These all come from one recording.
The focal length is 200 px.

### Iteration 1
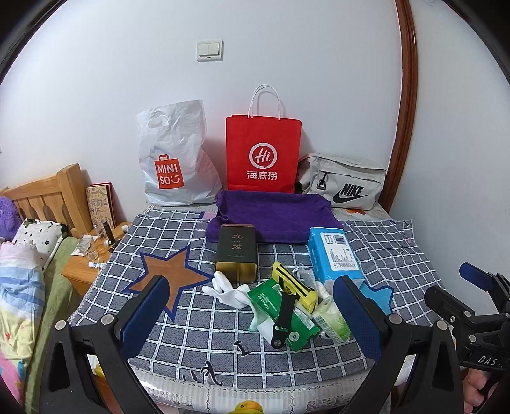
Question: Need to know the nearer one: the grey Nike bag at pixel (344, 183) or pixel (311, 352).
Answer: Pixel (311, 352) is nearer.

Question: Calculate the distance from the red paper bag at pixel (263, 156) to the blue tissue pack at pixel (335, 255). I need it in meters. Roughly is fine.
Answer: It's about 0.37 m.

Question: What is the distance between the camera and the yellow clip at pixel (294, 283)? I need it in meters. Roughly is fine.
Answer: It's 0.31 m away.

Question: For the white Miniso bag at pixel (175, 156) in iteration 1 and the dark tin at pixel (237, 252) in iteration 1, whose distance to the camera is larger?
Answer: That's the white Miniso bag.

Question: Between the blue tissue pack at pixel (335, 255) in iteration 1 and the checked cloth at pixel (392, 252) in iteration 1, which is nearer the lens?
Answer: Should be the blue tissue pack.


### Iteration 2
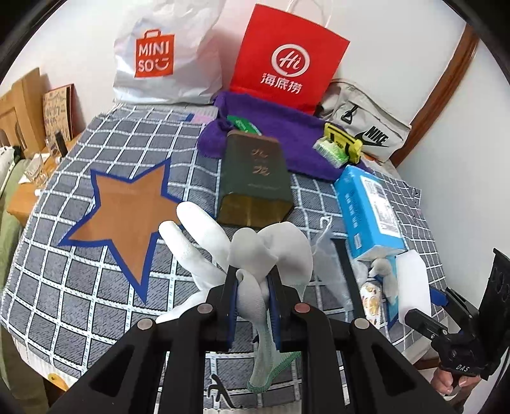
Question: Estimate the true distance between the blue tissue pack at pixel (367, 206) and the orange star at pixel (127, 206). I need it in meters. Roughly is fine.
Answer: Straight line: 0.33 m.

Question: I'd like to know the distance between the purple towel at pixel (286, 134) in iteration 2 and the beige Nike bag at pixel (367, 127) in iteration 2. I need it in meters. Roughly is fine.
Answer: ~0.26 m


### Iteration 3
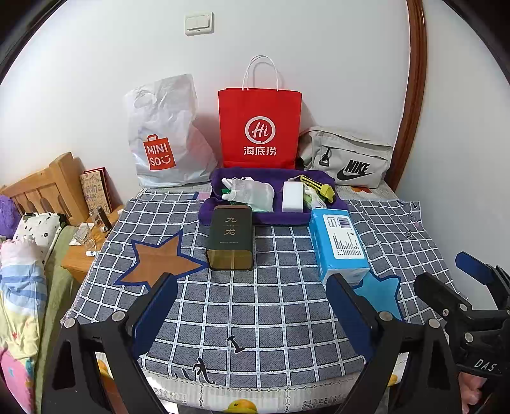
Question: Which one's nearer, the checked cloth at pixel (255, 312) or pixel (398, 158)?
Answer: Looks like the checked cloth at pixel (255, 312).

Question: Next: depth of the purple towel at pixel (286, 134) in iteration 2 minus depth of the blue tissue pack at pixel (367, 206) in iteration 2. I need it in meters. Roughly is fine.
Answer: The gap is 0.14 m.

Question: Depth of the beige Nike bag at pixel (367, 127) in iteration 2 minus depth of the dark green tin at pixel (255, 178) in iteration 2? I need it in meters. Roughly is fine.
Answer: The beige Nike bag at pixel (367, 127) in iteration 2 sits 0.23 m further back.

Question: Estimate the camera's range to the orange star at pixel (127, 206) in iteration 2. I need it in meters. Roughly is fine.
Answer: Close to 0.21 m.

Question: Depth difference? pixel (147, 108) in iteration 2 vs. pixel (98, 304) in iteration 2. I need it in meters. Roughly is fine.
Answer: Around 0.18 m, I think.

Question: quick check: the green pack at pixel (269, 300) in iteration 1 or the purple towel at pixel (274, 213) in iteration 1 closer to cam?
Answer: Going with the green pack.

